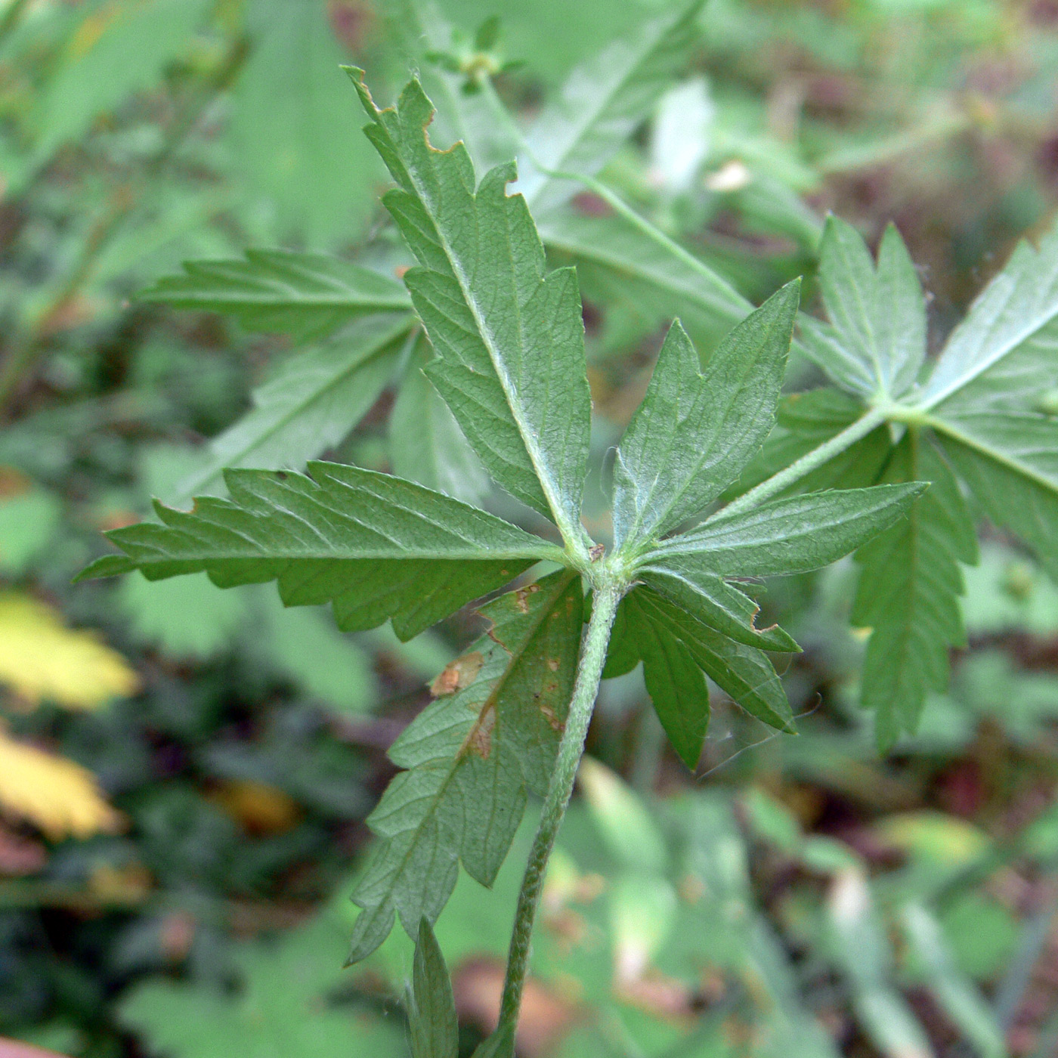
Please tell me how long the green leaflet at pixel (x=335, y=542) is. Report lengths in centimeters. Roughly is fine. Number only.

4

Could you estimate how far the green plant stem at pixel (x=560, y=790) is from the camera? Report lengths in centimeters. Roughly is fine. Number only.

11

